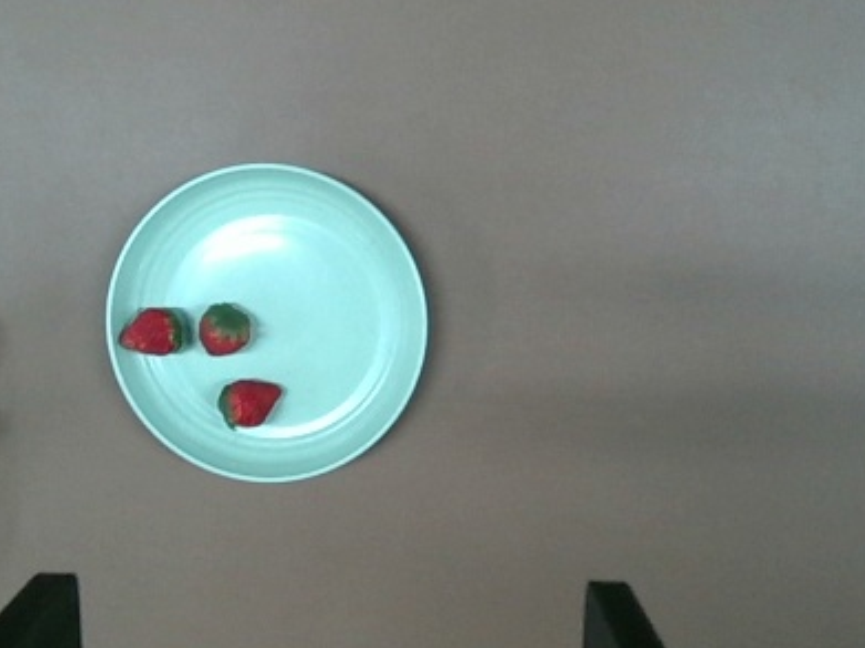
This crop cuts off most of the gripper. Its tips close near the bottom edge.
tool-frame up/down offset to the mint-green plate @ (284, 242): 0.069 metres up.
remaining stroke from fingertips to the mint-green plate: 0.389 metres.
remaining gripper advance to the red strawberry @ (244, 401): 0.366 metres.
